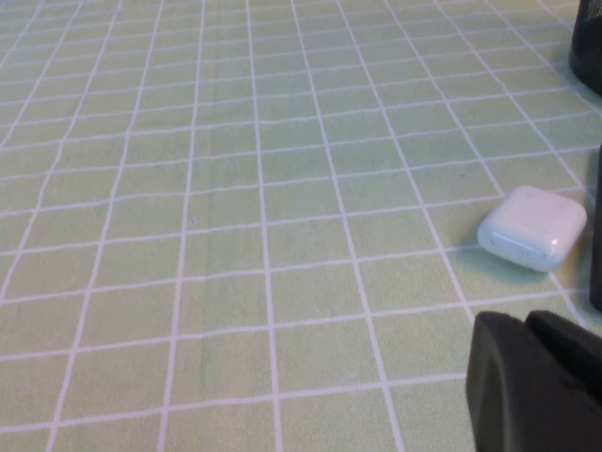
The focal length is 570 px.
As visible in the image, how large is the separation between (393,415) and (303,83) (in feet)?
1.00

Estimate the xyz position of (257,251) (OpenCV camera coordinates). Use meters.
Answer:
(-0.023, 0.010, 0.322)

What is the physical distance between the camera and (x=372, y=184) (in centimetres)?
36.1

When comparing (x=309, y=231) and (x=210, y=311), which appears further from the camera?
(x=309, y=231)

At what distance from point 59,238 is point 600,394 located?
1.055ft

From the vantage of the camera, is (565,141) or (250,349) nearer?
(250,349)

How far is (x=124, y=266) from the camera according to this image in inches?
12.64

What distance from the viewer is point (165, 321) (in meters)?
0.29

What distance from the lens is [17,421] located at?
0.823ft

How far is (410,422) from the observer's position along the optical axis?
237 millimetres

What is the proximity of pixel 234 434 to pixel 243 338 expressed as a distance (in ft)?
0.16

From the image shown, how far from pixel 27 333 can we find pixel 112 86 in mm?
266

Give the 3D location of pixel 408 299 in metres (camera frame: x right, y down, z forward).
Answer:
(0.056, 0.033, 0.286)

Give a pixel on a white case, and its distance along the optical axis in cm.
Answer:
[533,226], 28.9 cm

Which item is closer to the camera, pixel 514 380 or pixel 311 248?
pixel 514 380

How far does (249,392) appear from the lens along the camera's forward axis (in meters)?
0.25

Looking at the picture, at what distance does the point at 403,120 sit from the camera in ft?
1.36

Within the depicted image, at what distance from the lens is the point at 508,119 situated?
0.40m
